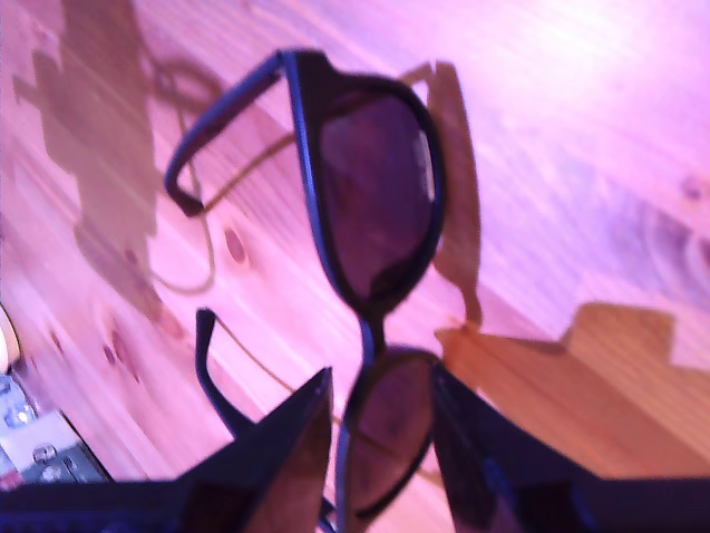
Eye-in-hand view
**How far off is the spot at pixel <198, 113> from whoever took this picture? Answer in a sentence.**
The camera sees the spot at pixel <198, 113> at a depth of 0.211 m.

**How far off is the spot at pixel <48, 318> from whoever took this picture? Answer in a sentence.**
The camera sees the spot at pixel <48, 318> at a depth of 0.431 m.

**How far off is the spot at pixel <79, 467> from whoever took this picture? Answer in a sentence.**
The camera sees the spot at pixel <79, 467> at a depth of 0.457 m.

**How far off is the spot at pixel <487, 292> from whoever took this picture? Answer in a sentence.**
The camera sees the spot at pixel <487, 292> at a depth of 0.149 m.

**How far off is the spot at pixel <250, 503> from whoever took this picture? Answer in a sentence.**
The camera sees the spot at pixel <250, 503> at a depth of 0.073 m.

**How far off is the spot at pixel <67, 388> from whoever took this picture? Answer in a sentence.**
The camera sees the spot at pixel <67, 388> at a depth of 0.461 m.

